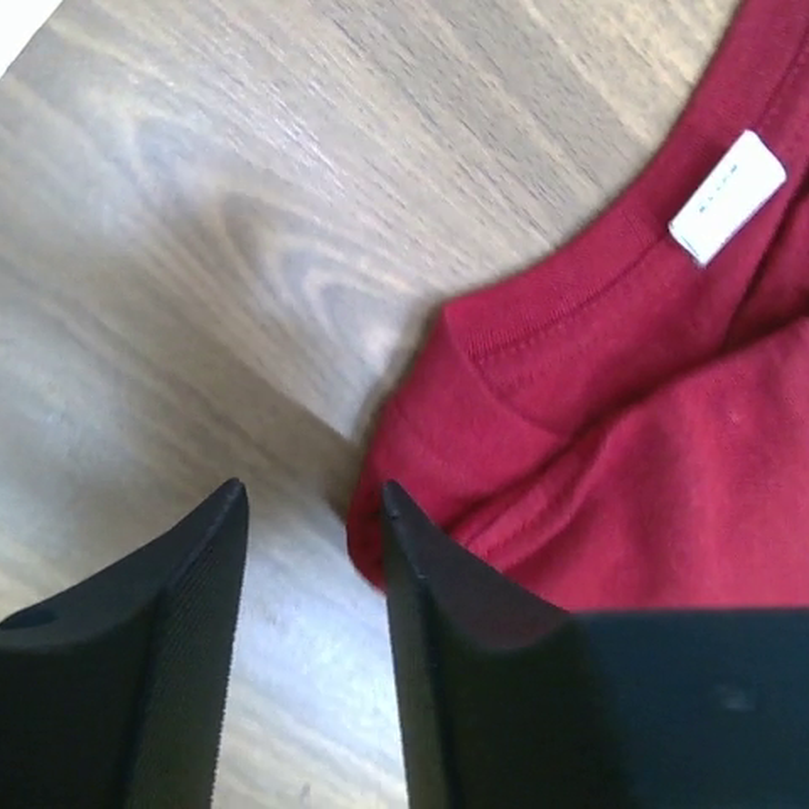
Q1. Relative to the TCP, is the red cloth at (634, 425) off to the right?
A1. Yep

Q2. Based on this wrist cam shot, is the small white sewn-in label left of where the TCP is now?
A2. Nope

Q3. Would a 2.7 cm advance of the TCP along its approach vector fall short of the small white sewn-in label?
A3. Yep

